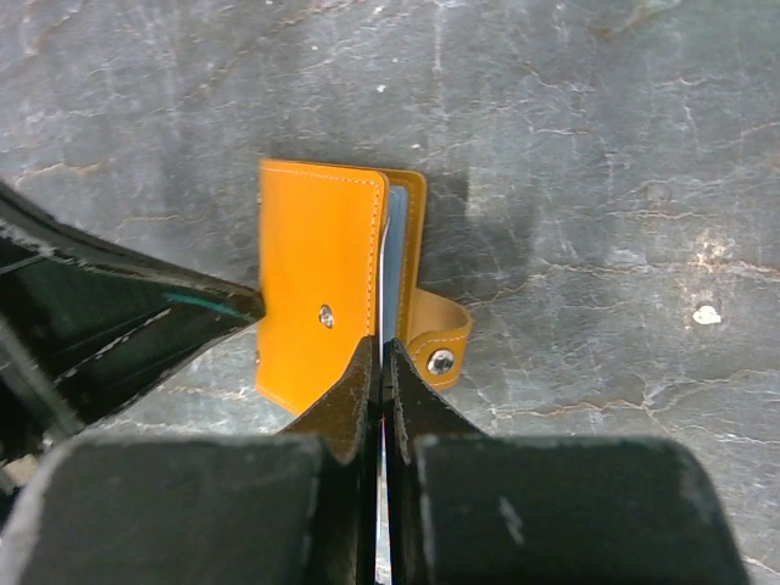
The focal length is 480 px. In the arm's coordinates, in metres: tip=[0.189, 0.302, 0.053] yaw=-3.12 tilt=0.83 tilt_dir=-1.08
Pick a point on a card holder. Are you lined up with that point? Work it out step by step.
Card holder: pixel (323, 212)
Where the gripper would land if lowered straight down: (420, 328)
Gap right in the picture: about -0.029 m
Gap up in the picture: about 0.043 m
Picture right, in the arm's axes = (cos(yaw), sin(yaw)) = (cos(-3.12), sin(-3.12)) = (-1.000, -0.022)
Picture up, in the arm's axes = (-sin(yaw), cos(yaw)) = (0.022, -1.000)
Move = gap right * picture right + gap up * picture up = -0.029 * (-1.000, -0.022) + 0.043 * (0.022, -1.000) = (0.030, -0.042) m
Goal = tip + move = (0.189, 0.302) + (0.030, -0.042) = (0.219, 0.260) m
Distance to move = sqrt(0.030^2 + (-0.042)^2) = 0.052 m
Lined up (within 0.02 m)? 0.052 >= 0.02, so no
